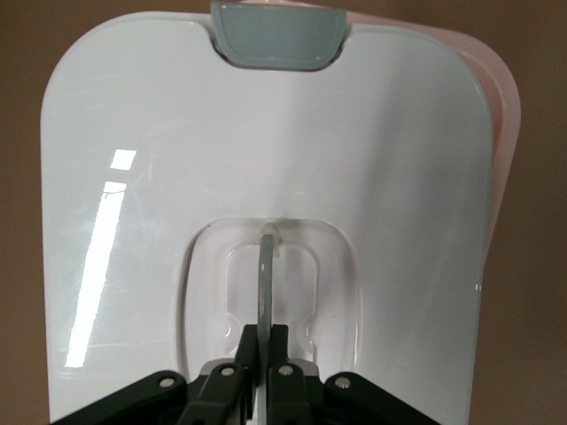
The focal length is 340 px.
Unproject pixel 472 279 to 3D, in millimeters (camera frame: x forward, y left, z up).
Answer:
(185, -101, -34)

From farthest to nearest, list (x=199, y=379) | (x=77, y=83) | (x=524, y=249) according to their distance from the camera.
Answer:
1. (x=524, y=249)
2. (x=77, y=83)
3. (x=199, y=379)

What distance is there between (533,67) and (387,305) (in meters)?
0.317

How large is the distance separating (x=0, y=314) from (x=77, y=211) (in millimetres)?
359

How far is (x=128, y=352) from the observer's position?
0.619ft

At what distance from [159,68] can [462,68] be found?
151 millimetres

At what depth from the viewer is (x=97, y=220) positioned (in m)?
0.178

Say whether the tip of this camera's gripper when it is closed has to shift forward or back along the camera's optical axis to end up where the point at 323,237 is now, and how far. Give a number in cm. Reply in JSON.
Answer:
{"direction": "forward", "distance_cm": 2.6}

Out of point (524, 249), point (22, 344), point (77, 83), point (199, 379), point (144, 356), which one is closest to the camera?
point (199, 379)

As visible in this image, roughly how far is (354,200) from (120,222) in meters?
0.125

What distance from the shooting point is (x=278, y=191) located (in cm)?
18.3

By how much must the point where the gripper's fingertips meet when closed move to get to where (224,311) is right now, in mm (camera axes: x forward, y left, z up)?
(31, 25, 8)

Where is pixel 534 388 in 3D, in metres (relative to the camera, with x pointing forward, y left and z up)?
(0.381, -0.278, -0.192)

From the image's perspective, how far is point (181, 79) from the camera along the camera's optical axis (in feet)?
0.558

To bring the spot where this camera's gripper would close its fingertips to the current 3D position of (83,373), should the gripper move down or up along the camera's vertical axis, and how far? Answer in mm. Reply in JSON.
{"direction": "down", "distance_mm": 24}

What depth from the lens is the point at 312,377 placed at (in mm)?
120

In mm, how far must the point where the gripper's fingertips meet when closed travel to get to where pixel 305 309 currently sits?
40

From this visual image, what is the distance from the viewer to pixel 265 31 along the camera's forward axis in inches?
6.49

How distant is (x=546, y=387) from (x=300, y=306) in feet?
1.193

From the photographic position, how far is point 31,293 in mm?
407

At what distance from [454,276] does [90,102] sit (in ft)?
0.684

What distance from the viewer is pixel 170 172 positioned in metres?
0.179

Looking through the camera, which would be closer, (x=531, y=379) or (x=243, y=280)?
(x=243, y=280)

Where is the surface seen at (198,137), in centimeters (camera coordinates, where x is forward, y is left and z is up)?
(17.6, 4.5, 4.0)

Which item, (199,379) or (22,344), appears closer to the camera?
(199,379)

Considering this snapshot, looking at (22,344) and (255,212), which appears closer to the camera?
(255,212)

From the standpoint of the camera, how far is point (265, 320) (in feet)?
0.494
